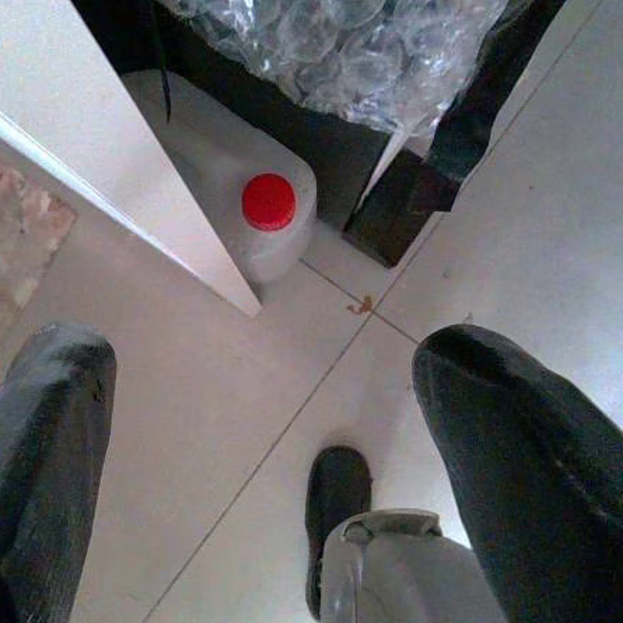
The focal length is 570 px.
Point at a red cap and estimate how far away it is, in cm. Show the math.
Position in the image: (269, 196)
Edge pixels: (268, 174), (268, 230)
Span in the image = 230 - 174 = 56 px
Physical span ≈ 4.3 cm
Depth = focal length · physical span / span in the image = 570 · 4.3 / 56 = 43.8 cm
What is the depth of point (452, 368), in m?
0.091
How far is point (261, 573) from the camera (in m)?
0.667
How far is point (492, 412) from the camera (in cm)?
7.9
